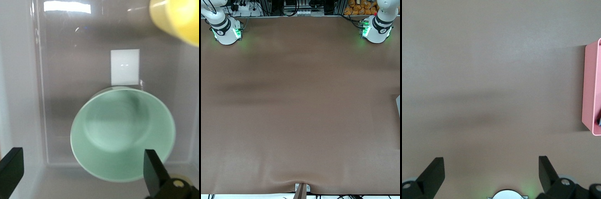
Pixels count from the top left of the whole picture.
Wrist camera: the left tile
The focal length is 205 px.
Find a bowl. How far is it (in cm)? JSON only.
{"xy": [123, 132], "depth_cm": 28.5}
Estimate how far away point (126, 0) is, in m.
0.238
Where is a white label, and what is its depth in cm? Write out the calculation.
Position in the image: (124, 67)
Endpoints: (110, 67), (139, 67)
Apparent size = 139 - 110 = 29 px
Real size ~ 3.6 cm
Distance = focal length * real size / apparent size = 205 * 3.6 / 29 = 25.4 cm
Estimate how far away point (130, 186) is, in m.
0.268
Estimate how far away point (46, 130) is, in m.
0.280
